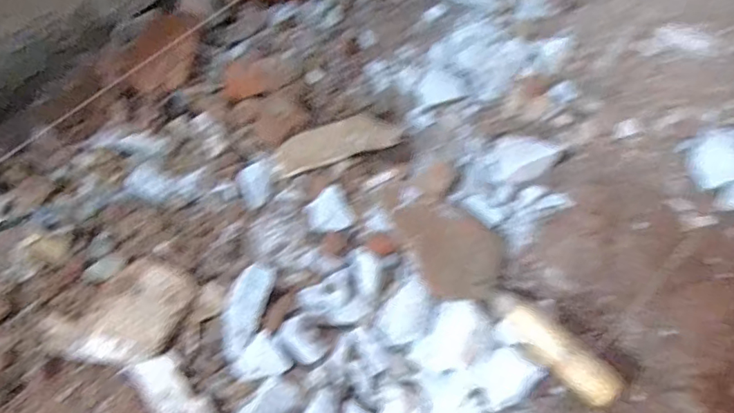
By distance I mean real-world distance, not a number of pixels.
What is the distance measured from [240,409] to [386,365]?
0.159 m

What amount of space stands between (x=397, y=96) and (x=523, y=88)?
171mm

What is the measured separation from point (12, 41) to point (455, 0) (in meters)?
0.601

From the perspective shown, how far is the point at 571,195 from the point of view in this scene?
60.7 cm

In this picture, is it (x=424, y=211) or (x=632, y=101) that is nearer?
(x=424, y=211)

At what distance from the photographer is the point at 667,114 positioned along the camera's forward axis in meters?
0.637

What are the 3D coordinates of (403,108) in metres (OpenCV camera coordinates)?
(0.049, -0.130, 0.661)

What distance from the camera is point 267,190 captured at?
610 mm

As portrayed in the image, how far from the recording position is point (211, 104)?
0.608 metres

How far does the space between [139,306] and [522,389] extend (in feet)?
1.328

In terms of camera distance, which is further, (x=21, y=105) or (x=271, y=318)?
(x=21, y=105)

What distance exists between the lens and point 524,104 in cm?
66.7

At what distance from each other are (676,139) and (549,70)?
18.0 centimetres

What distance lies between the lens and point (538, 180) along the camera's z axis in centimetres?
61.7

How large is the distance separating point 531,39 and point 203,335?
56.6 cm

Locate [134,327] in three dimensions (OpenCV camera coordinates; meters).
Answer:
(-0.246, 0.128, 0.528)

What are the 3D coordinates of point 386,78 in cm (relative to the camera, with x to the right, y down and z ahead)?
(2.6, -17.2, 67.1)

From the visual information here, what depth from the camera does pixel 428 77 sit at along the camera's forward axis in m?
0.673

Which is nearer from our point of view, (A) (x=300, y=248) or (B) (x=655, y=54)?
(A) (x=300, y=248)

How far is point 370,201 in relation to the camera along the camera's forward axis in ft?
1.975

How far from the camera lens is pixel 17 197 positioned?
62.1cm
